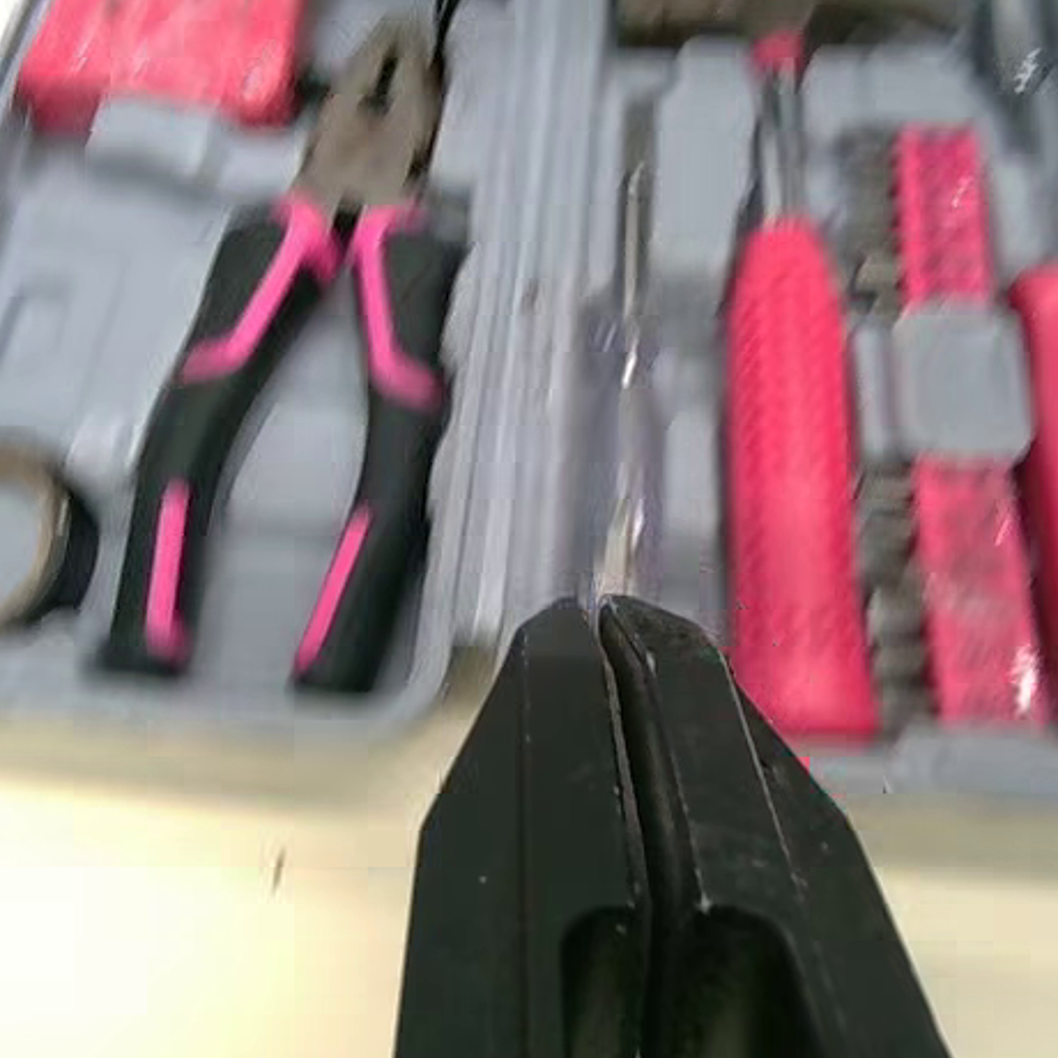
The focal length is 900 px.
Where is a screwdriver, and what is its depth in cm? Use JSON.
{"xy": [799, 640], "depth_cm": 14.2}
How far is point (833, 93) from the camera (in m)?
0.189
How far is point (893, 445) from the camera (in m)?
0.157
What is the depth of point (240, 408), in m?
0.170
